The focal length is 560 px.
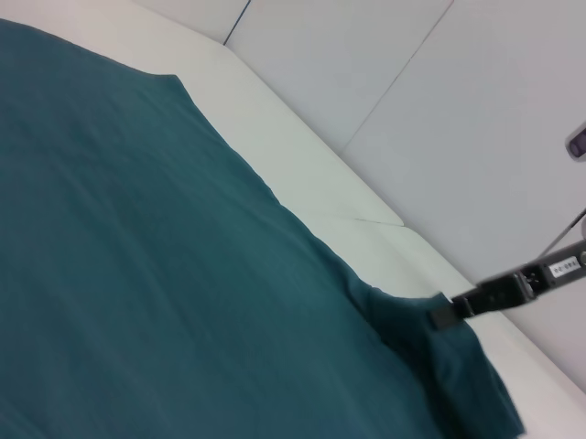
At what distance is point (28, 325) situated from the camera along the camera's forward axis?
291 millimetres

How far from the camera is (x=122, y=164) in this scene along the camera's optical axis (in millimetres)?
492

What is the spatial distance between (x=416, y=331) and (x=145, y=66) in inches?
19.83

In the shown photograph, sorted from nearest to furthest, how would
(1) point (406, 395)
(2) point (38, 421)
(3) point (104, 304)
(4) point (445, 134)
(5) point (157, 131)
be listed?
(2) point (38, 421) → (3) point (104, 304) → (1) point (406, 395) → (5) point (157, 131) → (4) point (445, 134)

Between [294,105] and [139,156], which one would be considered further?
[294,105]

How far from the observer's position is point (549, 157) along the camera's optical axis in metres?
0.81

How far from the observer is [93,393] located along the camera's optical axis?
0.28 meters

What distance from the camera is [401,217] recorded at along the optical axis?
0.94 metres

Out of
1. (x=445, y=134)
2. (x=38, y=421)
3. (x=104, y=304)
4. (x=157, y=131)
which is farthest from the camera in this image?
(x=445, y=134)

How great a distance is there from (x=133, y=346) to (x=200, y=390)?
46 millimetres

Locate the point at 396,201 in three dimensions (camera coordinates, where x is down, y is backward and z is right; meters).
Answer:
(-0.036, -0.946, 0.187)

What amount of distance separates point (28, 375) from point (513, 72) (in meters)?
0.80

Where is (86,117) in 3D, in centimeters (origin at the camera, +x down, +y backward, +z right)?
(-9.8, -52.1, -18.5)

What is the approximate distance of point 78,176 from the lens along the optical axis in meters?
0.43

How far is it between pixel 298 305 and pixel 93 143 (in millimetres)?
228

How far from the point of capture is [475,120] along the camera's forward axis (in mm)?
872

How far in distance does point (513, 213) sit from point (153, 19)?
680 mm

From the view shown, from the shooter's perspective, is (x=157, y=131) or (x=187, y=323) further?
(x=157, y=131)

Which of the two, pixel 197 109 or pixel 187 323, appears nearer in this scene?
pixel 187 323

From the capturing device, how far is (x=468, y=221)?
871mm

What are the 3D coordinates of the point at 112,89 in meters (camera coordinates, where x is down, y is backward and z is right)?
(-0.145, -0.610, -0.189)

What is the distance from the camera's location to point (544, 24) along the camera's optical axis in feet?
2.70

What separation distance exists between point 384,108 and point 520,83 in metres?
0.22
